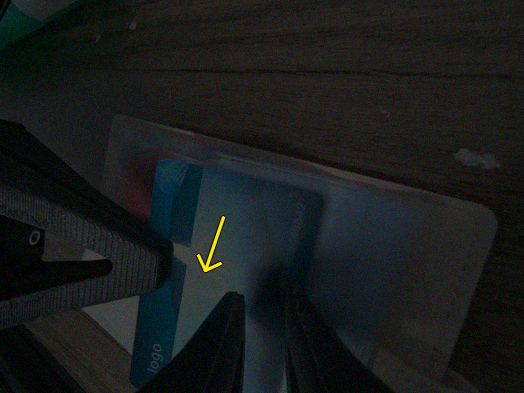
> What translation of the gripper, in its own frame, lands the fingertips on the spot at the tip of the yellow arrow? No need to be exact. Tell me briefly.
Looks like 2 cm left, 0 cm up and 1 cm forward.
